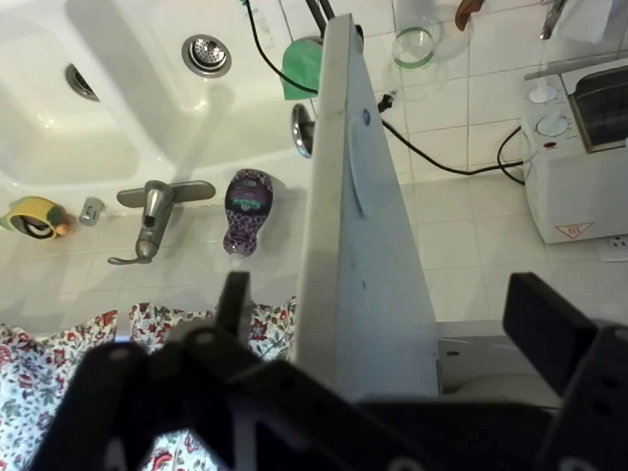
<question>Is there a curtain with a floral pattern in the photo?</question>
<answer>Yes, a curtain with a floral pattern is visible.</answer>
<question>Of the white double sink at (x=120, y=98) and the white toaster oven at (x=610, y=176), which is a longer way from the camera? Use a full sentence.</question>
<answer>Measured from the camera, the farther of the white double sink at (x=120, y=98) and the white toaster oven at (x=610, y=176) is the white double sink.</answer>
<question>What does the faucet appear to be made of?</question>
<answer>Metal</answer>
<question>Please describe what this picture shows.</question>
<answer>The picture shows a kitchen seen at an unusual angle, with a white double sink and faucet, a purple bottle, an open cabinet door, a white countertop appliance, and dark gripper parts in the foreground.</answer>
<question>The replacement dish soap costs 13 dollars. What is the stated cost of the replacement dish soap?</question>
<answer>13 dollars</answer>
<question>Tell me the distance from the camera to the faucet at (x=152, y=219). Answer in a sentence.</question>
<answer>The camera's distance to the faucet at (x=152, y=219) comes out to 90.7cm.</answer>
